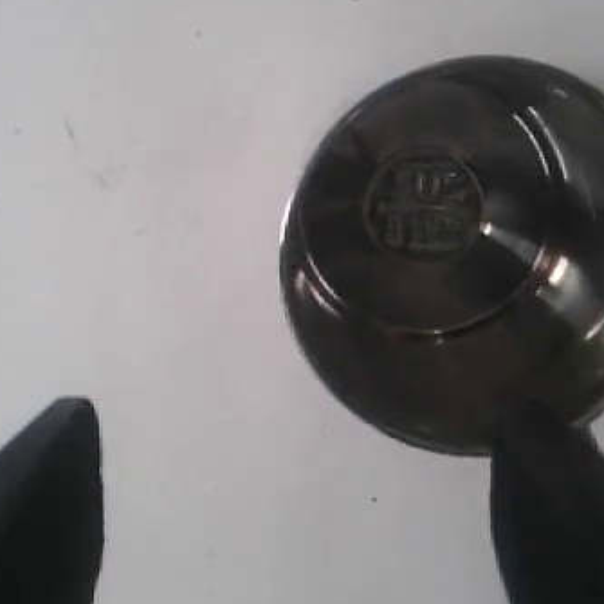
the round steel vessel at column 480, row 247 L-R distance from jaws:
5.3 centimetres to the right
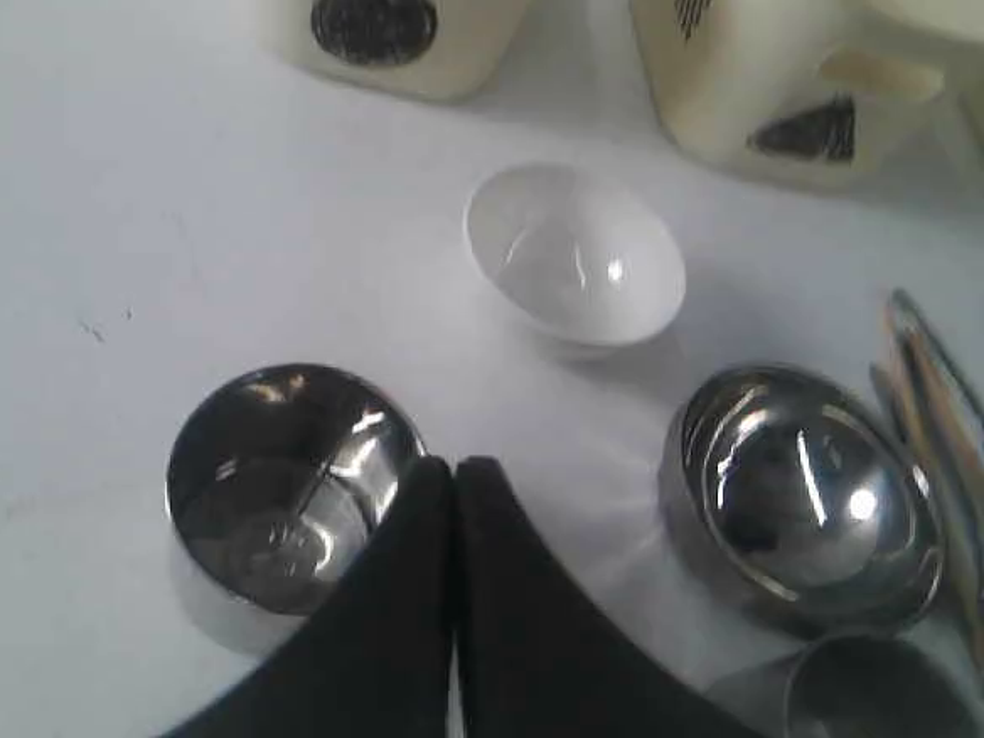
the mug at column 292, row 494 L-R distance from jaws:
5.9 centimetres to the left
